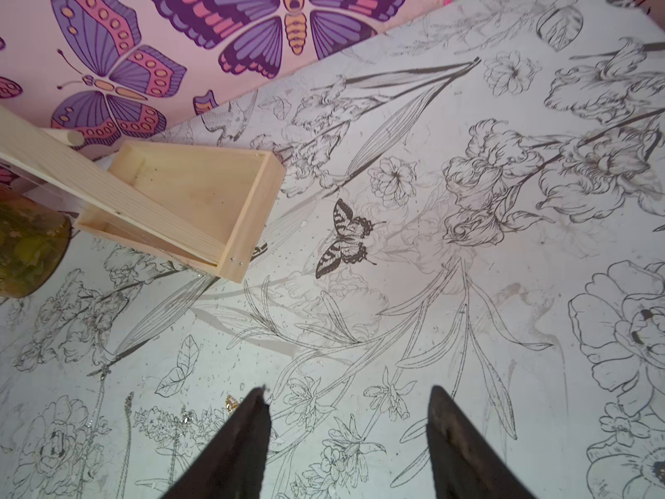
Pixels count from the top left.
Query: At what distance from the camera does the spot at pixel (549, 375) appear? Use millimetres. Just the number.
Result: 207
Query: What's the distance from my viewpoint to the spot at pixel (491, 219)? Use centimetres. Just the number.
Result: 26.2
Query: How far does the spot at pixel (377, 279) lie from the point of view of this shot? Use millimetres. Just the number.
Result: 282
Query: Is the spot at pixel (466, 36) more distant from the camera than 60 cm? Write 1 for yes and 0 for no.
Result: 0
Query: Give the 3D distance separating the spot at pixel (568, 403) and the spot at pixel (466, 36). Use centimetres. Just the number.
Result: 39.5
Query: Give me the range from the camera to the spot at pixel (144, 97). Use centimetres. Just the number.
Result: 49.2
